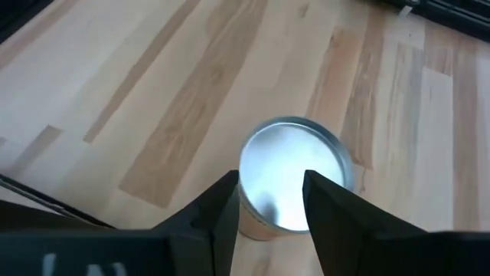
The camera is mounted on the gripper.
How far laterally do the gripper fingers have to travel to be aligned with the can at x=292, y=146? 0.6 inches right
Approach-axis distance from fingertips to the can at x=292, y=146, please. 1.7 inches
